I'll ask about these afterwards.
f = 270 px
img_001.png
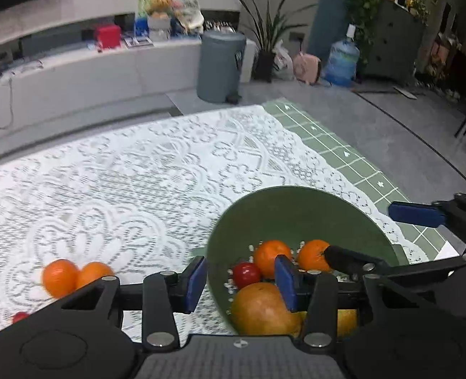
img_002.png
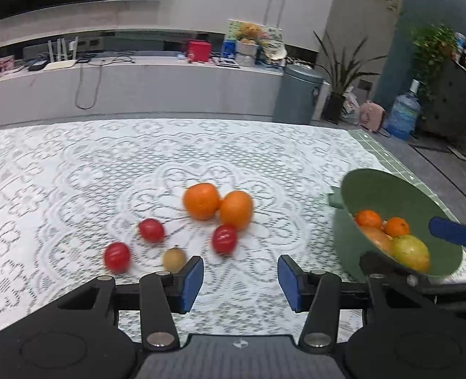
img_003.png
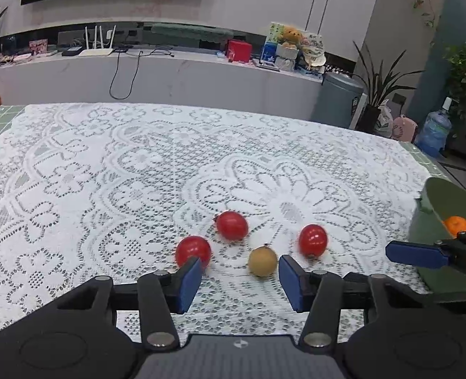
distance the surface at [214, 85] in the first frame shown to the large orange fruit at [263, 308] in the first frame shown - 144.1 centimetres
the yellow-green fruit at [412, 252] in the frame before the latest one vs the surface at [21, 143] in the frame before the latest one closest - The yellow-green fruit at [412, 252] in the frame before the latest one
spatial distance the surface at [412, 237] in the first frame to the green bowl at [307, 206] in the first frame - 23.4 centimetres
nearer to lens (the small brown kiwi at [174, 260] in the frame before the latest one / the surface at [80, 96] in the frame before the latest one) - The small brown kiwi at [174, 260] in the frame before the latest one
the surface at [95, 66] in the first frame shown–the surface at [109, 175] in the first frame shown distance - 117.0 centimetres
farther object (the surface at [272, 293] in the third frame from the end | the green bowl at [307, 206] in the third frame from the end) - The green bowl at [307, 206] in the third frame from the end
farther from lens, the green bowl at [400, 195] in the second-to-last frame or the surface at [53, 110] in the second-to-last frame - The surface at [53, 110] in the second-to-last frame
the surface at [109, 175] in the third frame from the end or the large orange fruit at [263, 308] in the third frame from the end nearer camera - The large orange fruit at [263, 308] in the third frame from the end
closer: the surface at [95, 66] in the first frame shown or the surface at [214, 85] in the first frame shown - The surface at [95, 66] in the first frame shown
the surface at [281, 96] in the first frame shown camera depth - 174.8 centimetres
